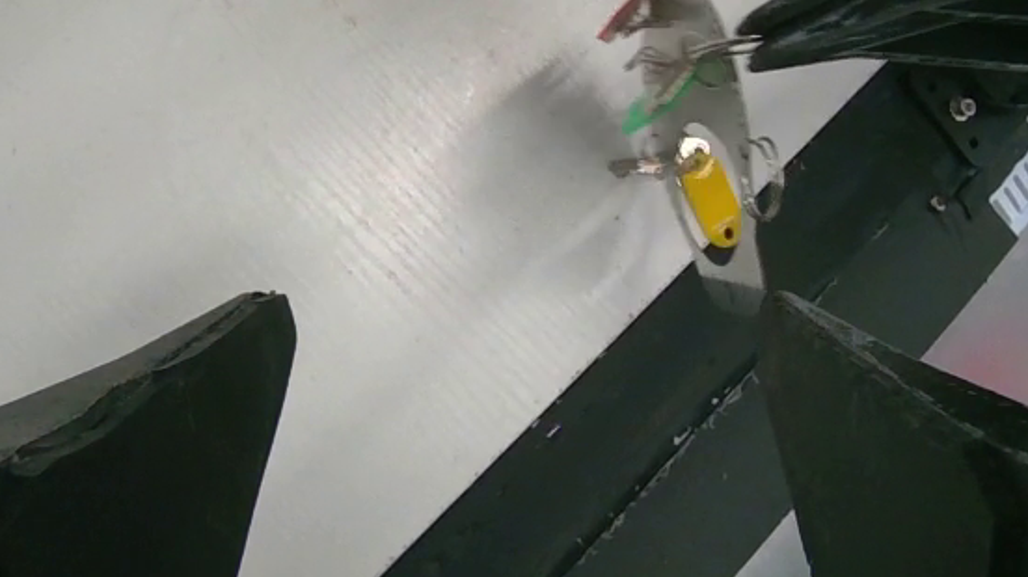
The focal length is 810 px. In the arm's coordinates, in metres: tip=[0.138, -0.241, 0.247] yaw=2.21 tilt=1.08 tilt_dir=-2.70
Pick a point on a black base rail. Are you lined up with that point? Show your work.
Black base rail: pixel (622, 462)
Where the gripper would land, going straight down: (358, 330)
Error right in the image ≈ 0.125 m
Error up in the image ≈ -0.061 m
Image right, in the arm's axes = (cos(yaw), sin(yaw)) = (cos(2.21), sin(2.21)) = (-0.597, 0.803)
Image up, in the arm's axes = (-sin(yaw), cos(yaw)) = (-0.803, -0.597)
Move = error right * image right + error up * image up = 0.125 * (-0.597, 0.803) + (-0.061) * (-0.803, -0.597) = (-0.026, 0.137) m
Target = tip + move = (0.138, -0.241) + (-0.026, 0.137) = (0.112, -0.104) m
Length of the move = sqrt((-0.026)^2 + 0.137^2) = 0.139 m
Lined up (within 0.02 m)? 0.139 >= 0.02, so no
